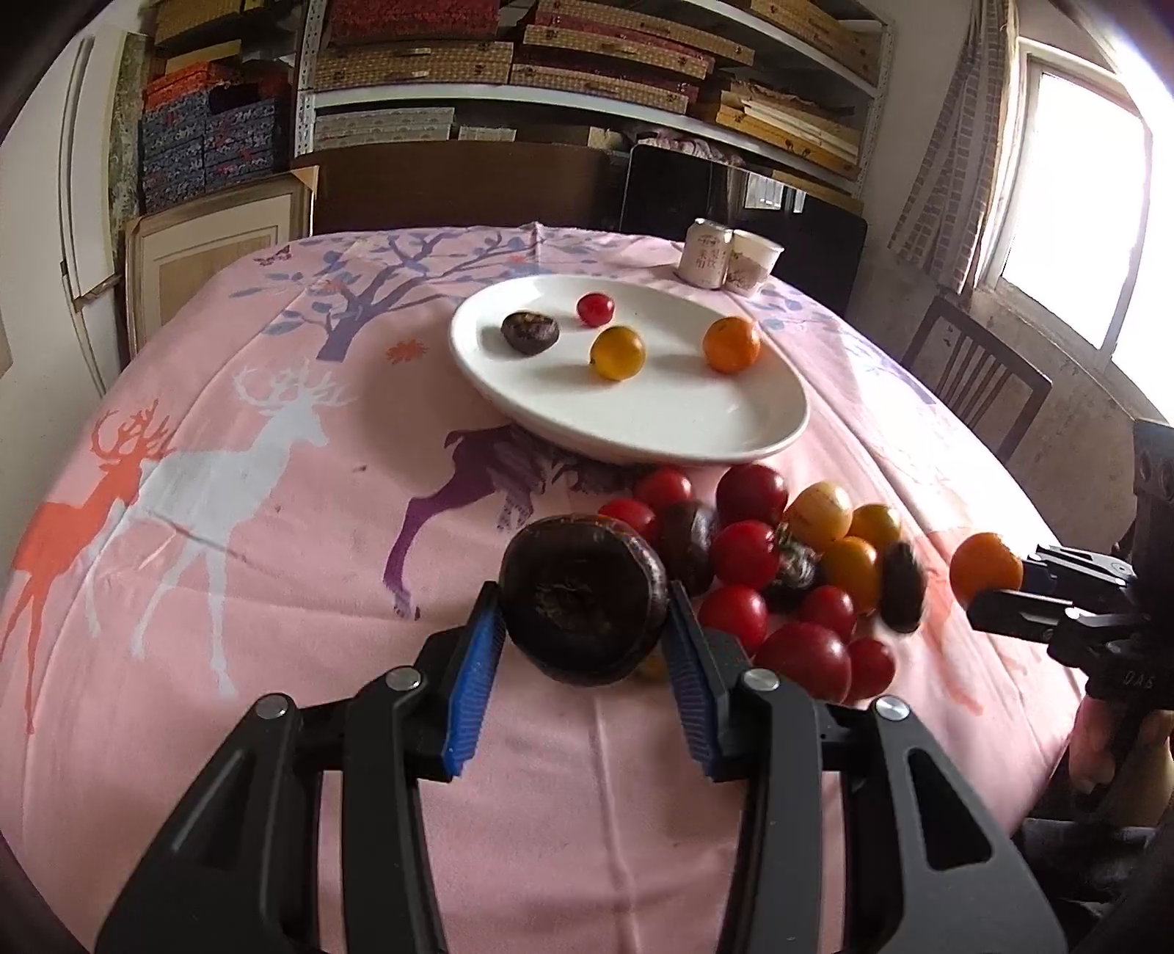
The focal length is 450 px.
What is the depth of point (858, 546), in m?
0.188
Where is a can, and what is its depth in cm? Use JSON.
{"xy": [703, 266], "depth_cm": 53.7}
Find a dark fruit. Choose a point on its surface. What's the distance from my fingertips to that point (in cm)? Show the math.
Where the fingertips would meet: pixel (579, 601), depth: about 13.1 cm
Dark fruit: pixel (585, 584), depth: about 10.5 cm
Ahead = object depth - fingertip depth = 10.5 - 13.1 = -2.6 cm
Right of the fingertips: about 0.1 cm
Down from the fingertips: about -1.1 cm
Straight-line distance = sqrt(ahead^2 + right^2 + down^2) = sqrt((-2.6)^2 + 0.1^2 + (-1.1)^2) = 2.8 cm
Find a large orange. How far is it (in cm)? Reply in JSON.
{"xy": [731, 346], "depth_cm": 32.5}
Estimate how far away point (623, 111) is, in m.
0.976
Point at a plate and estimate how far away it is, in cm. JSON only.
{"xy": [682, 412], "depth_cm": 30.0}
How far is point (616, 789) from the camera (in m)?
0.129
